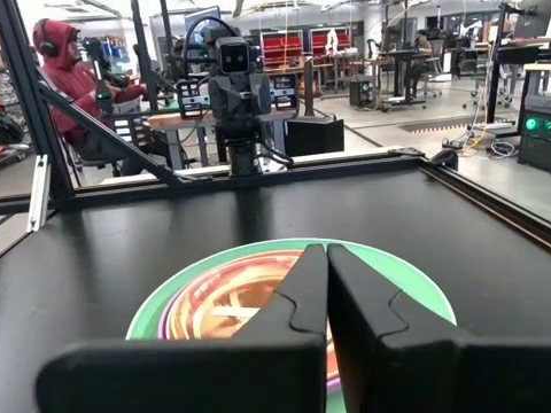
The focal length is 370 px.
distance camera the table located at (91, 272)
Answer:
1.6 ft.
Tell me if the spot at (472, 152) is beyond 17 ft from the camera. Reply YES or NO.
Answer:
NO.
Is the spot at (442, 26) nearer than 40 ft to the camera or not? Reply YES or NO.
Answer:
YES.
Checking: how far is the spot at (366, 239) from my camera right now?
Answer:
1.7 ft.
Given the spot at (25, 209) and the spot at (163, 321), return the one farther from the camera.
Answer:
The spot at (25, 209).
